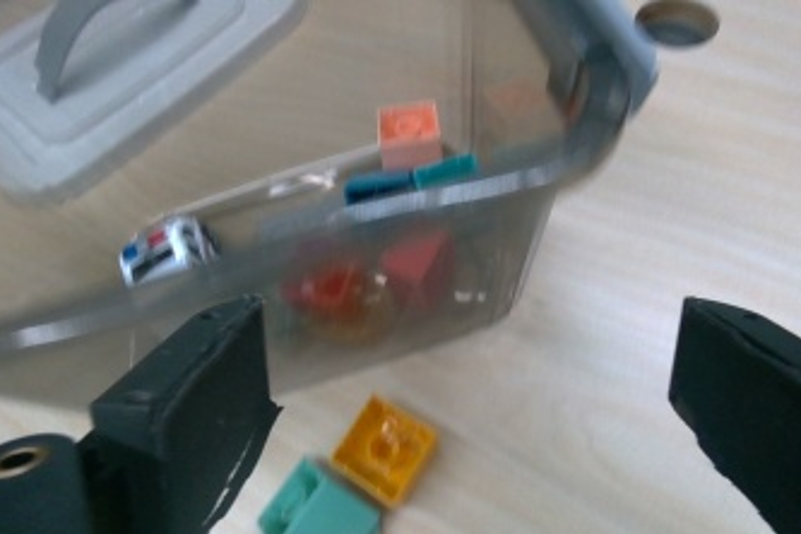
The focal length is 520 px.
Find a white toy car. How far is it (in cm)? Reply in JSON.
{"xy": [171, 246], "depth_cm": 23.5}
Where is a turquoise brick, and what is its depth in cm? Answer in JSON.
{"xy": [318, 520], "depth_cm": 19.1}
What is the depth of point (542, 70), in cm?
16.8
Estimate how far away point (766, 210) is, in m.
0.257
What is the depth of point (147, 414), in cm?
6.2
